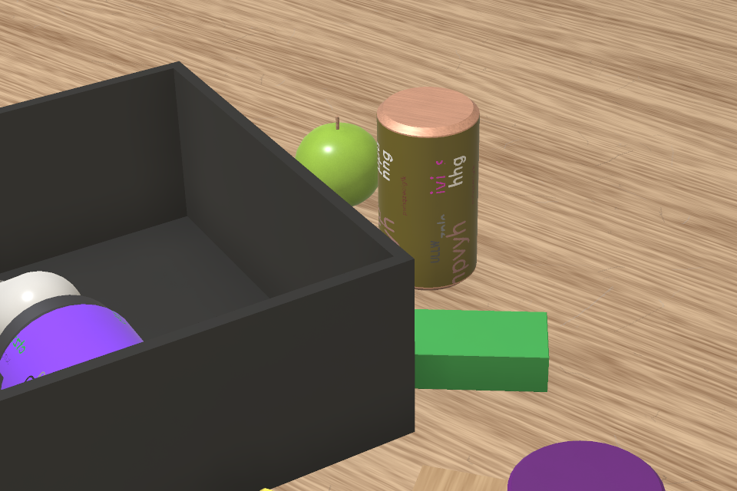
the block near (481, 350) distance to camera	37 inches
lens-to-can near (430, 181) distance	39 inches
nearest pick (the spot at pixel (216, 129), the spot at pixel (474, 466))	the spot at pixel (474, 466)
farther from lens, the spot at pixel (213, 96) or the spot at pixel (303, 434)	the spot at pixel (213, 96)
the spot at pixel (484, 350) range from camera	37 inches
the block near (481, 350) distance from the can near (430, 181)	5 inches
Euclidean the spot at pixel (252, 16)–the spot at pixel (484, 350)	23 inches
